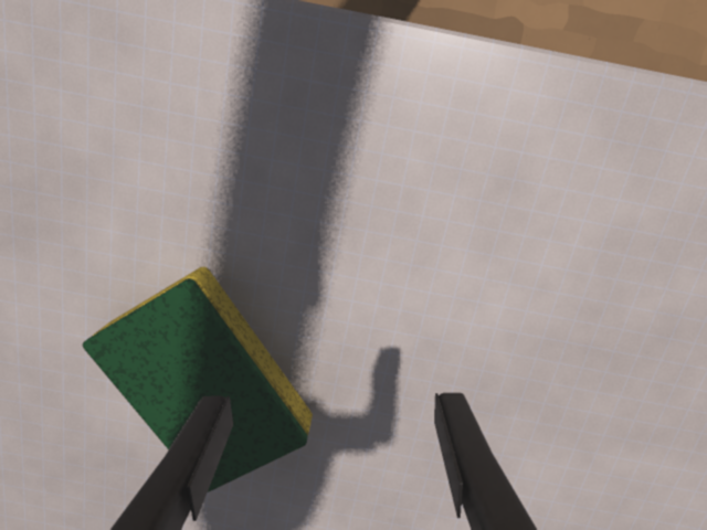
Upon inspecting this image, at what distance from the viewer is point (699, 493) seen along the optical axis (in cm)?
27.2

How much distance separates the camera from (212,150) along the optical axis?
22.4 cm

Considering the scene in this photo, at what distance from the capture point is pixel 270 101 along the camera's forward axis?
21.6 centimetres

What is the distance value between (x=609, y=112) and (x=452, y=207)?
0.081 metres

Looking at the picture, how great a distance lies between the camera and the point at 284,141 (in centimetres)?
22.2

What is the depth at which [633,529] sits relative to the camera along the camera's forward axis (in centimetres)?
28.2

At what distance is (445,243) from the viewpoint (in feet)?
0.765

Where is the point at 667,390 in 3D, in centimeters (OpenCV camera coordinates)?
(17.0, 6.8, 25.2)

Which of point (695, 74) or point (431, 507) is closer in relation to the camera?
point (431, 507)

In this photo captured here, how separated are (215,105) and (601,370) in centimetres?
24.0

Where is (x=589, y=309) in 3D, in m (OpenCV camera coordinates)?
(0.122, 0.023, 0.240)

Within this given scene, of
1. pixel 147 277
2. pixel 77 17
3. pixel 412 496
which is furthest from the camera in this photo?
pixel 412 496

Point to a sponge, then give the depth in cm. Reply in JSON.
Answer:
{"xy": [197, 362], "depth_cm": 23.1}

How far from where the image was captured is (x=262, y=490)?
0.286 metres

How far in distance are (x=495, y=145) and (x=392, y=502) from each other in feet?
0.709

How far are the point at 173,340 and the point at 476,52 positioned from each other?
0.195 meters

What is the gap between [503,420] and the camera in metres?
0.263

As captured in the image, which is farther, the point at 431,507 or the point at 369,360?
the point at 431,507
